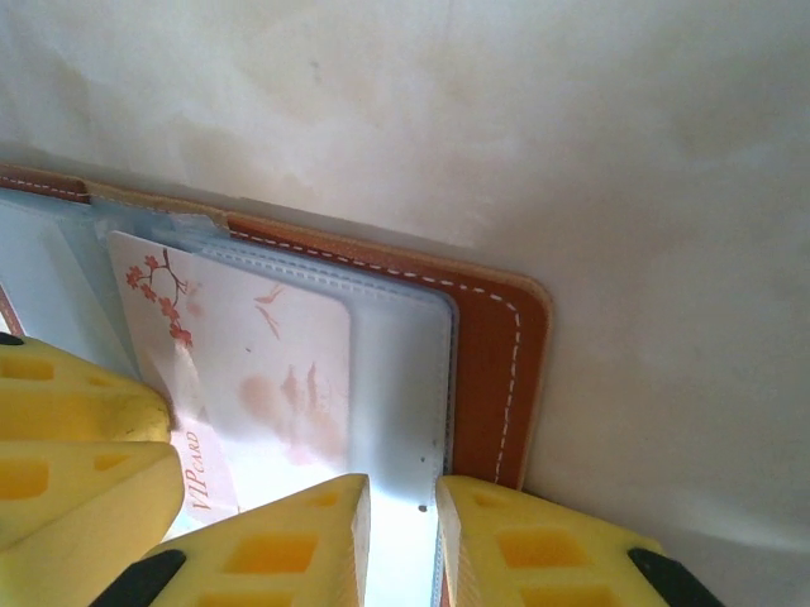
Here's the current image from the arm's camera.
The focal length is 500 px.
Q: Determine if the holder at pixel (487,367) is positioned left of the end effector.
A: no
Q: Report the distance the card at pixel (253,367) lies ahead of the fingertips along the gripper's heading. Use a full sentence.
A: The approach-axis offset between the TCP and the card at pixel (253,367) is 0.5 inches.
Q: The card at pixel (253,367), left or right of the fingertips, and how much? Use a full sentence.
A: The sideways correction needed to align the end effector with the card at pixel (253,367) is 1.2 inches to the left.
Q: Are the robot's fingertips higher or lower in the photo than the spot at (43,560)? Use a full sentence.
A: In the photo, the robot's fingertips appear higher than the spot at (43,560).
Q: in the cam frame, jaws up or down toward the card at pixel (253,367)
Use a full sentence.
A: In my own camera frame, to point at the card at pixel (253,367) I have to go up.
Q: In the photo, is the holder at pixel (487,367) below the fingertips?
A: No.
